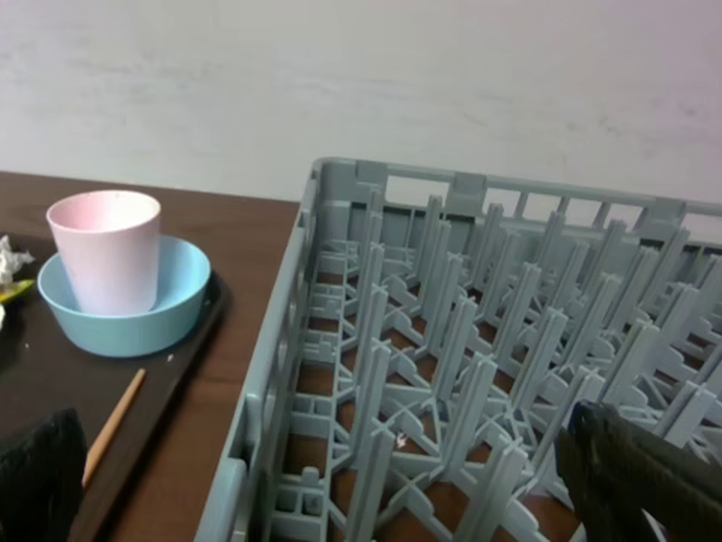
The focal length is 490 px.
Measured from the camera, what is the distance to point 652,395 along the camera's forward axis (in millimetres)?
373

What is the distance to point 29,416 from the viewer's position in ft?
0.894

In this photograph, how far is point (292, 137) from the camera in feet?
1.882

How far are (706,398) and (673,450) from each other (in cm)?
21.4

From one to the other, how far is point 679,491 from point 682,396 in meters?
0.225

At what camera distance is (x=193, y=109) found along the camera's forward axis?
55.4cm

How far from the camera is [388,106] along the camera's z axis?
0.559 metres

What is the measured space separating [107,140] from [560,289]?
0.529 metres

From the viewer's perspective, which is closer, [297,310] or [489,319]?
[297,310]

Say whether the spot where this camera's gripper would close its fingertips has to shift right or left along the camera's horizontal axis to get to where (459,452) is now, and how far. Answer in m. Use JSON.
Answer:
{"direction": "right", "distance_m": 0.063}

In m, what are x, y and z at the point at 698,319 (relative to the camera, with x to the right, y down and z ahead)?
(0.302, 0.044, 0.467)

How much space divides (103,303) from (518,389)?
28.8 cm

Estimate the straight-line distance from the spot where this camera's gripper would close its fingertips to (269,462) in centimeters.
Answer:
13.8

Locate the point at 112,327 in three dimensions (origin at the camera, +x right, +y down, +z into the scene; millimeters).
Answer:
(-161, 37, 302)

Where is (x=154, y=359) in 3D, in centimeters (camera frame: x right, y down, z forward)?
(-14.4, 6.1, 32.7)

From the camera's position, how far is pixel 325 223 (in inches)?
18.97

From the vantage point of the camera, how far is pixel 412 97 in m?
0.555

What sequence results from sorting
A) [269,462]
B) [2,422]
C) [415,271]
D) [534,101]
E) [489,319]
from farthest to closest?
[534,101]
[415,271]
[489,319]
[2,422]
[269,462]

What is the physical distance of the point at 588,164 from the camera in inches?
23.62

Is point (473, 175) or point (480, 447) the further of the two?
point (473, 175)

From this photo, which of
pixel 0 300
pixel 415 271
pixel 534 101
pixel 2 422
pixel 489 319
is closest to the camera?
pixel 2 422

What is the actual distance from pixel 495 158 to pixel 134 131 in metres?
0.433

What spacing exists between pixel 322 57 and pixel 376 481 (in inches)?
18.09

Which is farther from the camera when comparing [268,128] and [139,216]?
[268,128]

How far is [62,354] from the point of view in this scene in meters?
0.319

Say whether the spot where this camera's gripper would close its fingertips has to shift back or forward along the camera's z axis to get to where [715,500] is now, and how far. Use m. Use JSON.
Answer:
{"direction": "back", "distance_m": 0.029}

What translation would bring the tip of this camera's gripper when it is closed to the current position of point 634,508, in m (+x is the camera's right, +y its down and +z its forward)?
(0.053, 0.004, -0.012)
